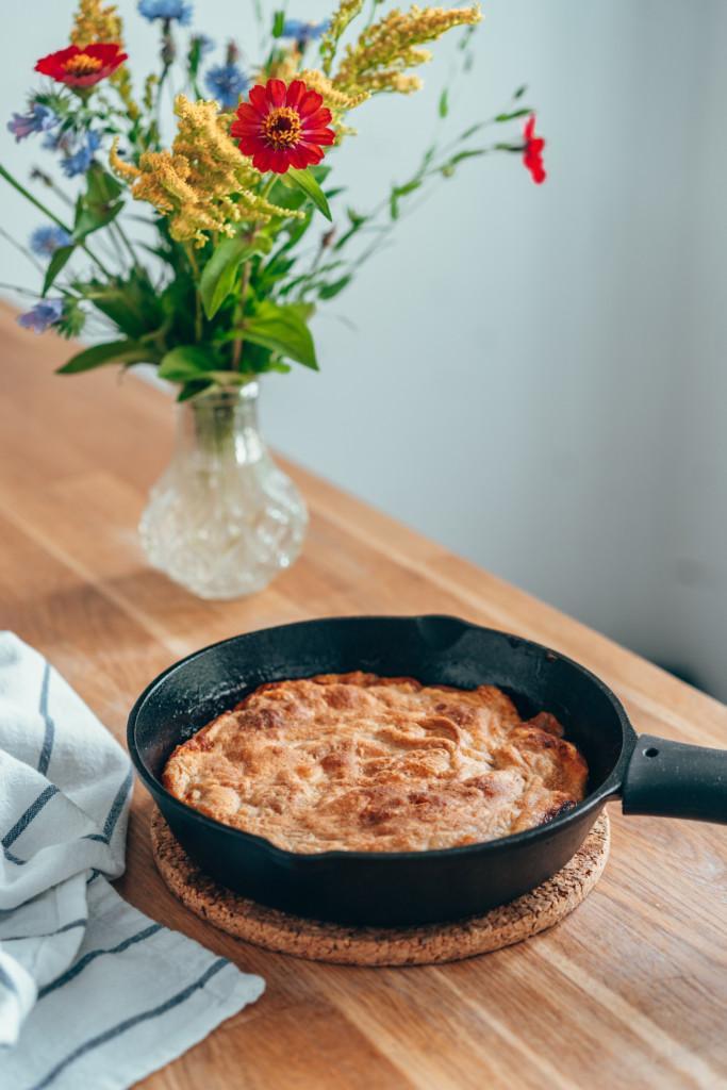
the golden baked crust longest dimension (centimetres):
20.4
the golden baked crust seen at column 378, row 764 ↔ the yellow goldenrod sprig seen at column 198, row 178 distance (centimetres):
32.0
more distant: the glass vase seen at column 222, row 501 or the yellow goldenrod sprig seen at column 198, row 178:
glass vase
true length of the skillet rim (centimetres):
22.7
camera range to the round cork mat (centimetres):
90.8
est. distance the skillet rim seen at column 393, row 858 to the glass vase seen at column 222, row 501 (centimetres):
43.6
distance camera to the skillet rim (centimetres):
86.2
